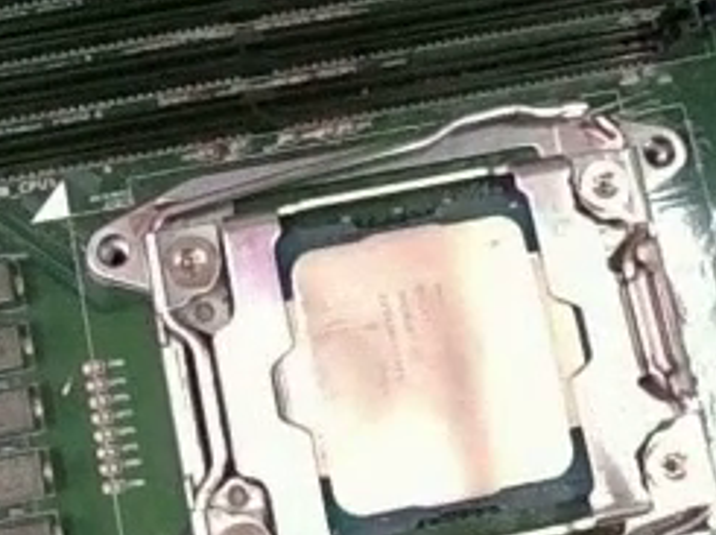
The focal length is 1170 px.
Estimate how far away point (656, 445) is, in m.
0.18
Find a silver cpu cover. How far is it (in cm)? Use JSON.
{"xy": [384, 372], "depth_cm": 18.4}
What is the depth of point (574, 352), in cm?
18.7
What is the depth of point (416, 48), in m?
0.20
